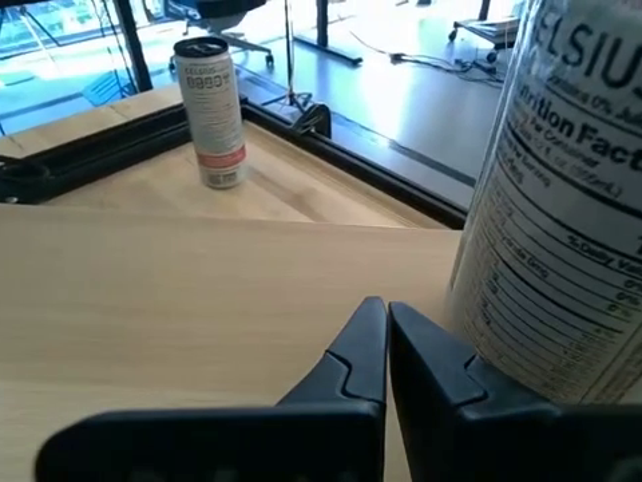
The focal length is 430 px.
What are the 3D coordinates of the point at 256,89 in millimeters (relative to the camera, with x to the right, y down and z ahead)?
(-392, -933, 2696)

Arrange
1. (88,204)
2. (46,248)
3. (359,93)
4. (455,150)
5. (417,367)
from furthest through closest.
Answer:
(359,93)
(455,150)
(88,204)
(46,248)
(417,367)

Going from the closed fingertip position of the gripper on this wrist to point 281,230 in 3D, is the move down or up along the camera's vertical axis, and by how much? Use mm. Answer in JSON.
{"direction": "up", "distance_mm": 24}

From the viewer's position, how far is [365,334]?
82 mm

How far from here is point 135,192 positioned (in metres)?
0.52

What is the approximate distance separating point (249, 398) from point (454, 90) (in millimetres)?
2907

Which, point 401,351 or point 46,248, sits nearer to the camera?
point 401,351

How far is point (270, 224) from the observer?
9.92 inches

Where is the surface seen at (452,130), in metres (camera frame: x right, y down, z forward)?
(0.737, -0.615, 2.365)

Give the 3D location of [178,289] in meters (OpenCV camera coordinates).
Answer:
(-0.068, 0.024, 0.216)

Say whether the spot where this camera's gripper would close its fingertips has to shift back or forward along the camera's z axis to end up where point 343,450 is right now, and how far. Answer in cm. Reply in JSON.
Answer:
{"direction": "back", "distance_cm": 7.3}

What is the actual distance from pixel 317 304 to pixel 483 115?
8.500ft

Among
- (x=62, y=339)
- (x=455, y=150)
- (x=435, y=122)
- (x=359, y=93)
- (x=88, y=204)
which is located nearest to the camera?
(x=62, y=339)

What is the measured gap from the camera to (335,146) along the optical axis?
0.56 m

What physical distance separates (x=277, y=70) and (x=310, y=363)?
9.752 ft

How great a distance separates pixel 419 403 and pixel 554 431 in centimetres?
4.2

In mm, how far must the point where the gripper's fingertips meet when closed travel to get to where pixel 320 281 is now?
113

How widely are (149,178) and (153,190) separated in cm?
2.8

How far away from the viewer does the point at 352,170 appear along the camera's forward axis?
53.9 centimetres

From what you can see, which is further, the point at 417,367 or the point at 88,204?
the point at 88,204

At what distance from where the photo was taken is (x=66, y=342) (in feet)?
0.64

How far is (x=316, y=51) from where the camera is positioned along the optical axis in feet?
10.45

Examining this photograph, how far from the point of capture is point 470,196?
1.90m

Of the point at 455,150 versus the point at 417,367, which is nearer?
the point at 417,367

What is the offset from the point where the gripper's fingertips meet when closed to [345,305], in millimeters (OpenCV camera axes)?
(-7, 13, 99)

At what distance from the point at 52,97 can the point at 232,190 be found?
2547 mm

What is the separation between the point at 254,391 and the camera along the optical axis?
17.6cm
